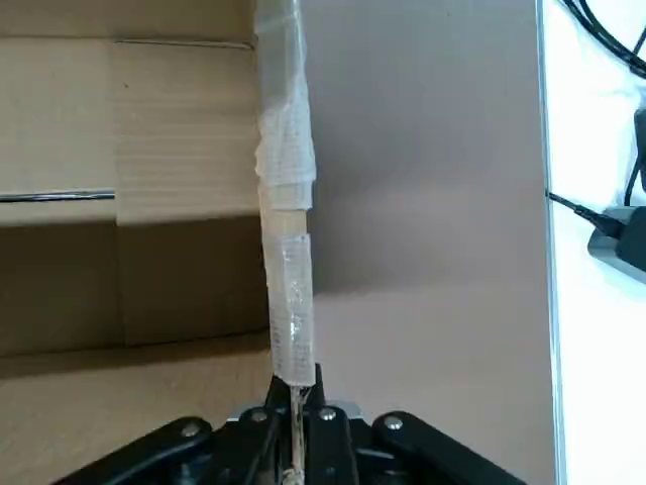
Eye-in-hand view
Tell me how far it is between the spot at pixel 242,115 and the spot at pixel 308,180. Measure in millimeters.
201 millimetres
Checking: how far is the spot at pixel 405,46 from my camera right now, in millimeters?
335 millimetres
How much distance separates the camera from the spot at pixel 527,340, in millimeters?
362 millimetres
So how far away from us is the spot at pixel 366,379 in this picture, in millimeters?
334 millimetres
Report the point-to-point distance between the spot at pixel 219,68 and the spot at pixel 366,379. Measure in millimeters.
277 millimetres
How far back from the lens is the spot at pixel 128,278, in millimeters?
287 millimetres
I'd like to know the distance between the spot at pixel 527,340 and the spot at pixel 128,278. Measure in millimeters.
348 millimetres
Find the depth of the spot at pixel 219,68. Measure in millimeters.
292 millimetres
